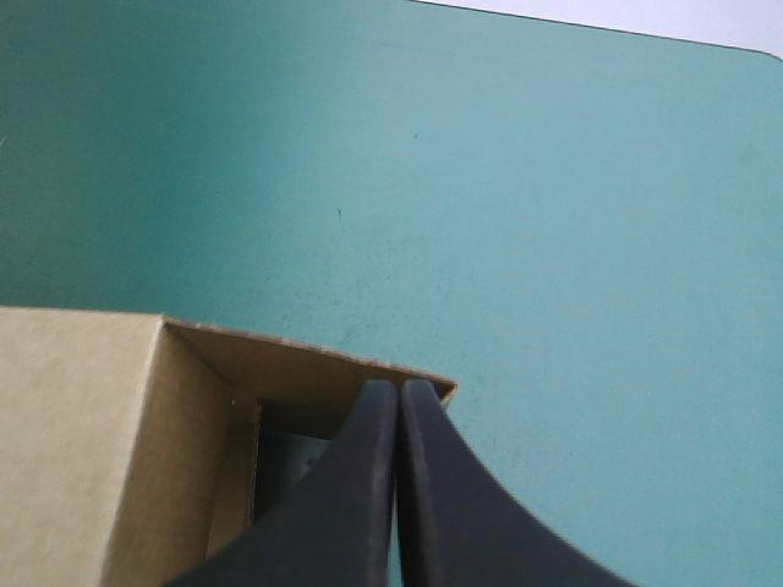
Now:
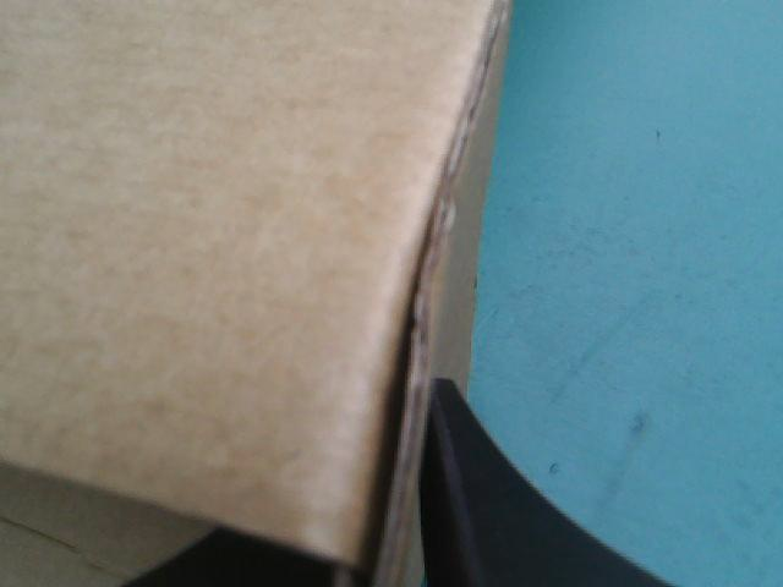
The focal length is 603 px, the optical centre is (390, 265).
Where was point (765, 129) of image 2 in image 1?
[403, 225]
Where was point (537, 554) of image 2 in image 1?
on the gripper
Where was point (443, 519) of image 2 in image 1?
on the gripper
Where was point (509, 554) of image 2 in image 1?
on the gripper
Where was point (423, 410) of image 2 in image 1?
on the gripper
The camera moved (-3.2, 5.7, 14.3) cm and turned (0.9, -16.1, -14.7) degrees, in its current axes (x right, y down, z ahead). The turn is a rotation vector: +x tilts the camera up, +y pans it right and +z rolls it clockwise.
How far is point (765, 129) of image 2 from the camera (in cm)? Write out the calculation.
Same point in image 1: (403, 225)
Lens distortion: small
Without the rotation = (403, 225) rotated by (-0.9, 16.1, 14.7) degrees = (585, 260)
Shift in x = 585 - 765 = -180 px
Pixels from centre = 585 - 390 = 195 px
Depth = (focal length * move right - pixels from centre * move ahead) / shift = (603 * (-3.2) - 195 * 14.3) / (-180) = (-1929.6 - 2788.5) / (-180) = -4718.1 / (-180) = 26.2 cm
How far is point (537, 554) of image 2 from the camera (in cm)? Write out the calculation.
Same point in image 1: it moves with the camera, so can't triangulate
Depth ~ 6.5 cm
